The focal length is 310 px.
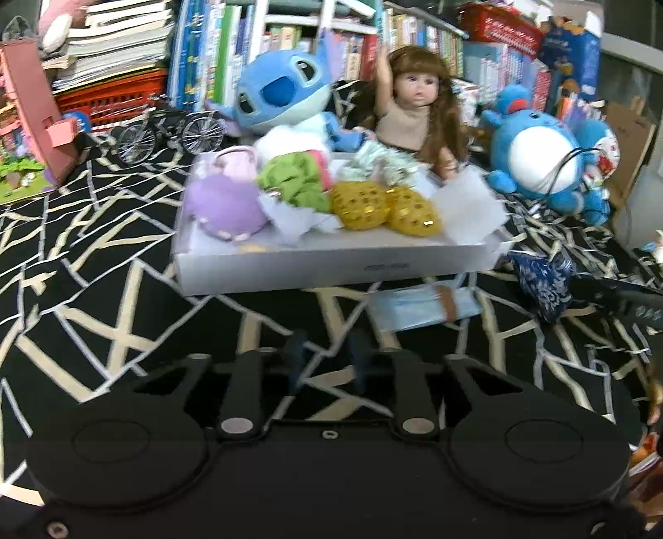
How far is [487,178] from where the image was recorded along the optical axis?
521mm

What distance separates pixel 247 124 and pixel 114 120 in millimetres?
242

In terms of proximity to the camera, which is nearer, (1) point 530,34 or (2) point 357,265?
(2) point 357,265

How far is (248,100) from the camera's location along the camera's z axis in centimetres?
37.8

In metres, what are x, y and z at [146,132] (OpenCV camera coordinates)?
(-0.281, -0.199, 0.383)

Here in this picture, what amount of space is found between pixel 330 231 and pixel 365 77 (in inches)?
15.61

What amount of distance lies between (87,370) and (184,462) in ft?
0.490

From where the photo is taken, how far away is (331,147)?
1.458 feet

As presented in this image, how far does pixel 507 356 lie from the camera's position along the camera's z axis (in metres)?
0.195

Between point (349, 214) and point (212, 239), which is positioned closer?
point (212, 239)

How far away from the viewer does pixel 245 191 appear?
0.859 ft

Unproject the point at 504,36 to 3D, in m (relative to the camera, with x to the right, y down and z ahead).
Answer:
(0.419, -0.539, 0.501)

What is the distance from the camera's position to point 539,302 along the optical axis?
9.03 inches

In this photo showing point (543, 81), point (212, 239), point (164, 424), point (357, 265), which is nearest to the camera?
point (164, 424)

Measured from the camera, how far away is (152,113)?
37.8 cm

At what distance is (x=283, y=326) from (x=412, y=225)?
16.5 cm

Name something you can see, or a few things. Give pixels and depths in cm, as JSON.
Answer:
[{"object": "blue alien plush", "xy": [282, 95], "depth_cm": 37.1}, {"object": "purple plush", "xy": [224, 207], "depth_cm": 24.5}, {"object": "long-haired doll", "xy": [419, 108], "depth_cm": 44.6}, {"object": "round blue plush", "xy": [539, 158], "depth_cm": 44.8}, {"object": "toy bicycle", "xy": [166, 133], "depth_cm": 41.0}, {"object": "light blue packet", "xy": [423, 307], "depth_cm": 21.0}]

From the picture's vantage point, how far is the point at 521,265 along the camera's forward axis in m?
0.253
